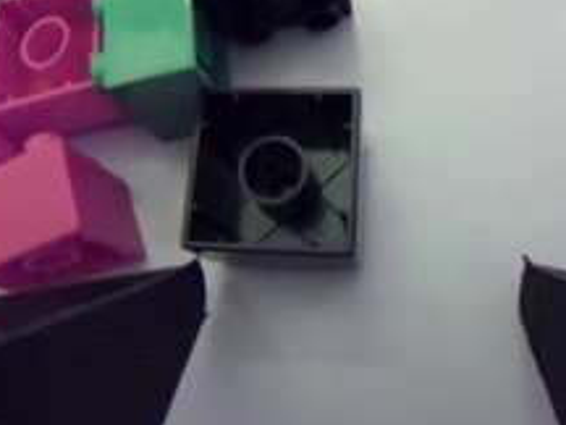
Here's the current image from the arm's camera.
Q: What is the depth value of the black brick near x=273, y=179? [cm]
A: 12.0 cm
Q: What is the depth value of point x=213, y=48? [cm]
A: 12.5 cm
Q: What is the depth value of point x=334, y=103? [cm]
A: 11.6 cm
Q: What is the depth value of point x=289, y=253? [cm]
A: 11.5 cm
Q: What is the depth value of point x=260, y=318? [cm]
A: 12.5 cm
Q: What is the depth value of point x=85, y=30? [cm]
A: 13.3 cm
